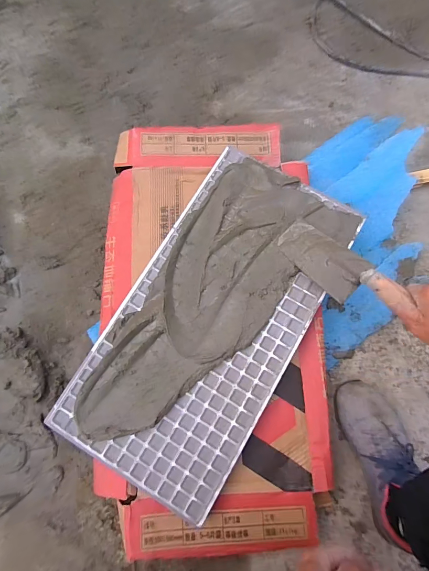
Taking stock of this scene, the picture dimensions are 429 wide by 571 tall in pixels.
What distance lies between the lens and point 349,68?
2.501 feet

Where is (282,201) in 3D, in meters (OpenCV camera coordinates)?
(0.127, -0.156, 0.598)

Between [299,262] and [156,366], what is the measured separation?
0.30m

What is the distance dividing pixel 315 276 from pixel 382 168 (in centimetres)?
29.6

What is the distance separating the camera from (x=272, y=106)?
74.6 cm

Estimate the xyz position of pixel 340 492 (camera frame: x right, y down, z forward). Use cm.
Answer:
(22.9, 37.8, 58.5)

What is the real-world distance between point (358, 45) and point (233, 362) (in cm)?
81.3

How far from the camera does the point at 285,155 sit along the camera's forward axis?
2.377 ft

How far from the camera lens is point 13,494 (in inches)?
22.70

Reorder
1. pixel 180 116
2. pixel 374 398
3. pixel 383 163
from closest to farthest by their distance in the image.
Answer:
1. pixel 374 398
2. pixel 383 163
3. pixel 180 116

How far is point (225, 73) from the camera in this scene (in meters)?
0.77

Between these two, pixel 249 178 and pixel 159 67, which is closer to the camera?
pixel 249 178

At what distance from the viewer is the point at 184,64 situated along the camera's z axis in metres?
0.77

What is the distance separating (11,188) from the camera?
27.96 inches

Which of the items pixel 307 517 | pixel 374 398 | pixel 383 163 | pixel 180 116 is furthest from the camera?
pixel 180 116

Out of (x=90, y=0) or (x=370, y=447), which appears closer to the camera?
(x=370, y=447)

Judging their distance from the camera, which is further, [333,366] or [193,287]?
[333,366]

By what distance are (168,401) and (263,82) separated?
2.419ft

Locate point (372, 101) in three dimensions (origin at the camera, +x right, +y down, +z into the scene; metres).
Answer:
(0.370, -0.430, 0.749)

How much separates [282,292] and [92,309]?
1.253 ft

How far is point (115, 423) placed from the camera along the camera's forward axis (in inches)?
20.09

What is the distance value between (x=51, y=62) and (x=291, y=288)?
2.556 feet

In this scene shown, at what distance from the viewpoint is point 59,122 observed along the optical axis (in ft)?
2.42
